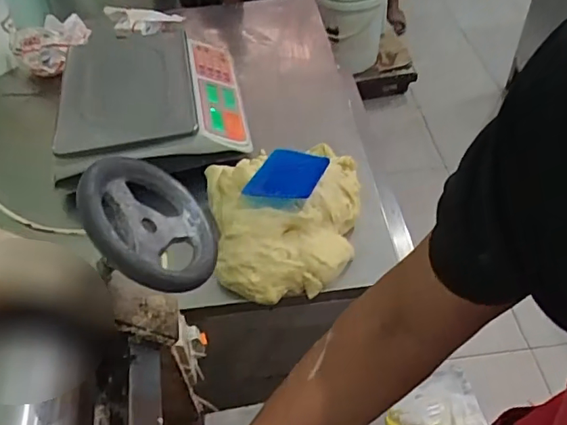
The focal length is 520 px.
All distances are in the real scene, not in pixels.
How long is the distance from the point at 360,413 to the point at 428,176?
1.544 m

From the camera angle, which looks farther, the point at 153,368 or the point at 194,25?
the point at 194,25

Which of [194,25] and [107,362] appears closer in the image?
[107,362]

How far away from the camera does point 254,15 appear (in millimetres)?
1321

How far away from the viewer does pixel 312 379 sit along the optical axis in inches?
18.85

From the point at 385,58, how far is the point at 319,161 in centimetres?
177.7

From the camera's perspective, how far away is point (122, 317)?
1.549 ft

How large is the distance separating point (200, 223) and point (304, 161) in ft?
1.219

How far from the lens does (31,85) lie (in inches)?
44.41

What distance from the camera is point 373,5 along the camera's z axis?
7.090ft

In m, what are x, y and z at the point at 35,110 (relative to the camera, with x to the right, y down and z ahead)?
(-0.520, -0.213, 1.097)

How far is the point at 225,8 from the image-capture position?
4.283ft

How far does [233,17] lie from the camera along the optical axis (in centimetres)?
129.8

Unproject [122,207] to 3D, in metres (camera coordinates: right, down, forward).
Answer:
(-0.127, -0.004, 0.410)

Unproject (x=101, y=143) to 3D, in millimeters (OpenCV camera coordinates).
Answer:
(-301, -113, 864)

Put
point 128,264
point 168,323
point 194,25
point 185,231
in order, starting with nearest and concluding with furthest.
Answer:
point 128,264
point 185,231
point 168,323
point 194,25

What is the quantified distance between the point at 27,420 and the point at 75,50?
81.7cm

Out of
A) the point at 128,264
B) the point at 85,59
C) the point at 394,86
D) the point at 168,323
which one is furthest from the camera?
the point at 394,86

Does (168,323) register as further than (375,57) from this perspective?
No

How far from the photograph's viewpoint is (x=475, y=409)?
2.292ft

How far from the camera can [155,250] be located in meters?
0.407

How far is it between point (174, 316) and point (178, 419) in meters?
0.269

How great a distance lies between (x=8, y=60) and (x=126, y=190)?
0.864 m
